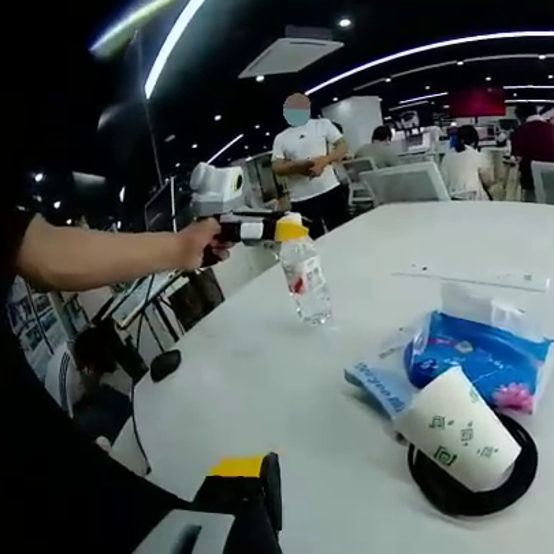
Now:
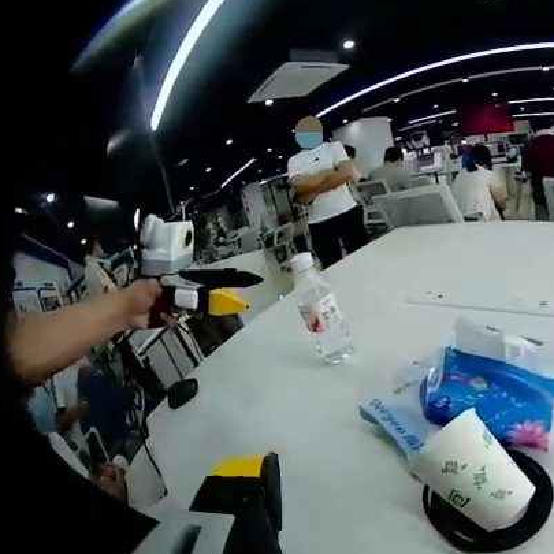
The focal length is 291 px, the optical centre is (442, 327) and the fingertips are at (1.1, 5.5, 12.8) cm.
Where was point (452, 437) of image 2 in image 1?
[439, 393]
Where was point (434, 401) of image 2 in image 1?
[419, 363]
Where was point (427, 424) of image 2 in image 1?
[411, 388]
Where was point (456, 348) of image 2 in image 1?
[442, 311]
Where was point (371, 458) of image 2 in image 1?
[354, 421]
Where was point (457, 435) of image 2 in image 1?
[444, 391]
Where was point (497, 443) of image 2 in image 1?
[483, 401]
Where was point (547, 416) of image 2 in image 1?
[532, 379]
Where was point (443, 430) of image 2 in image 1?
[431, 385]
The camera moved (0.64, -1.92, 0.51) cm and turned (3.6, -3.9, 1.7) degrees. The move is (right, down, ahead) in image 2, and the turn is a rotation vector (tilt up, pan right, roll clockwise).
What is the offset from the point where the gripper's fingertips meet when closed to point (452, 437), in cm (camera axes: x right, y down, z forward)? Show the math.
In image 1: (439, 393)
Lens distortion: too large to triangulate
Estimated depth ~ 19.6 cm
Right of the camera ~ 0.7 cm
Down from the camera ~ 7.9 cm
Offset = (right, down, depth) - fingertips = (0.7, 7.9, 19.6) - (1.1, 5.5, 12.8) = (-0.4, 2.4, 6.8) cm
Would closing now pinch that exact spot? no
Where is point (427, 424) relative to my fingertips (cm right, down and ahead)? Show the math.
In image 1: (411, 388)
Lens distortion: too large to triangulate
Estimated depth ~ 30.2 cm
Right of the camera ~ -1.6 cm
Down from the camera ~ 10.5 cm
Offset = (right, down, depth) - fingertips = (-1.6, 10.5, 30.2) - (1.1, 5.5, 12.8) = (-2.7, 5.0, 17.4) cm
Would closing now pinch that exact spot? no
